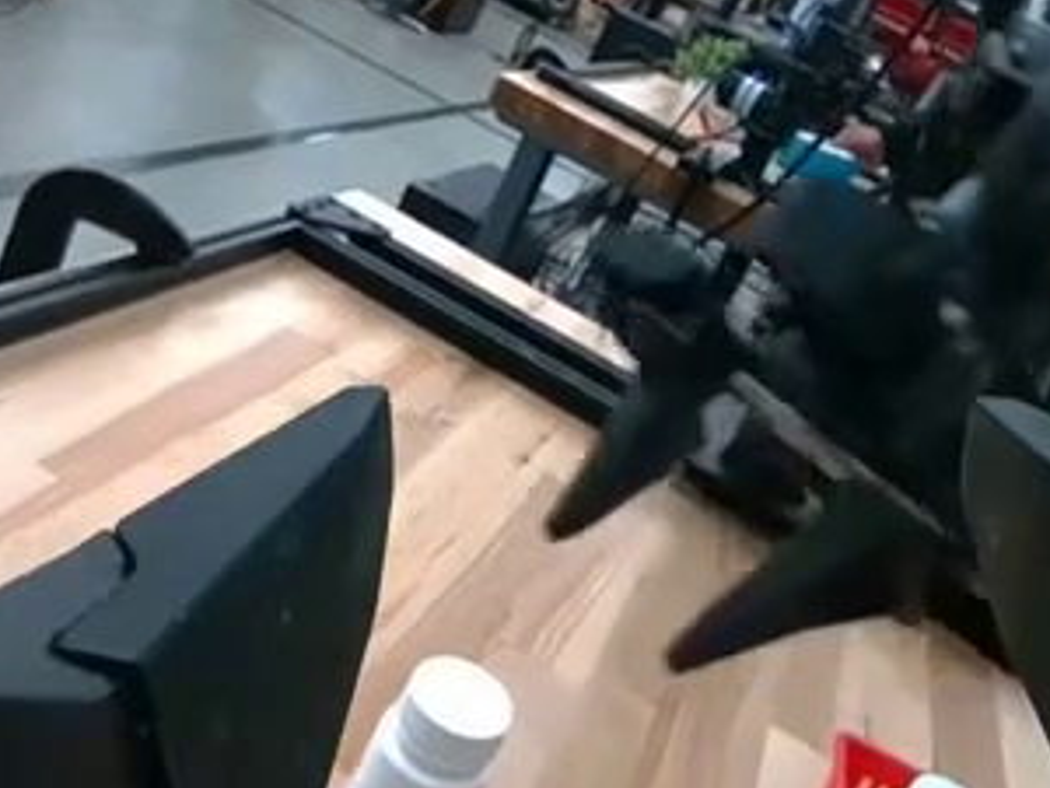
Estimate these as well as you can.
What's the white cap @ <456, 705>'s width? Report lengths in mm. 34 mm
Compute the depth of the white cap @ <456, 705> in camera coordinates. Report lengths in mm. 360 mm
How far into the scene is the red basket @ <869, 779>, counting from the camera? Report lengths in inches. 18.0 in
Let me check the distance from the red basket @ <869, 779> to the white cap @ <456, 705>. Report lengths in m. 0.196 m
